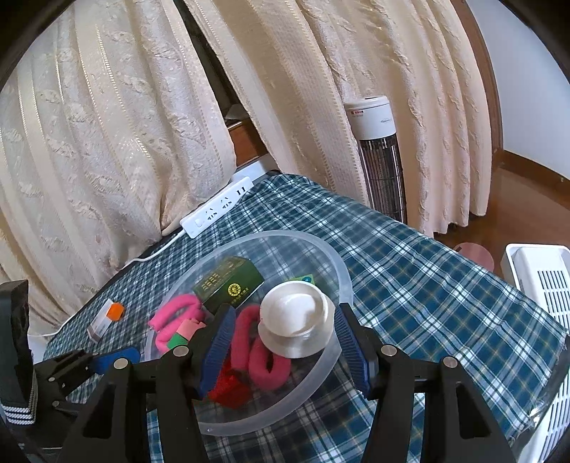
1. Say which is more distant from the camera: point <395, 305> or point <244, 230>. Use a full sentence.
Between point <395, 305> and point <244, 230>, the more distant from the lens is point <244, 230>.
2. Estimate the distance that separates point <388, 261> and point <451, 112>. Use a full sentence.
Taking depth into account, point <388, 261> and point <451, 112> are 95.8cm apart.
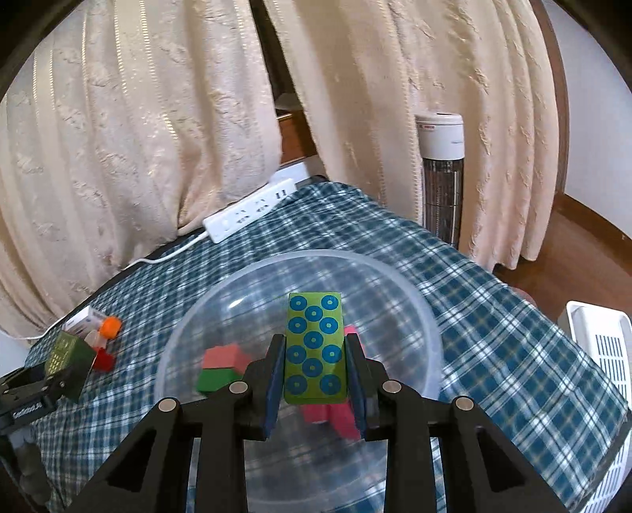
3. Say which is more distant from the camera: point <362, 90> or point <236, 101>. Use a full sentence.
Between point <362, 90> and point <236, 101>, the more distant from the lens is point <362, 90>.
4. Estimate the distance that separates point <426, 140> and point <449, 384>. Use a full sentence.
Taking depth into account, point <426, 140> and point <449, 384> are 45.8cm apart.
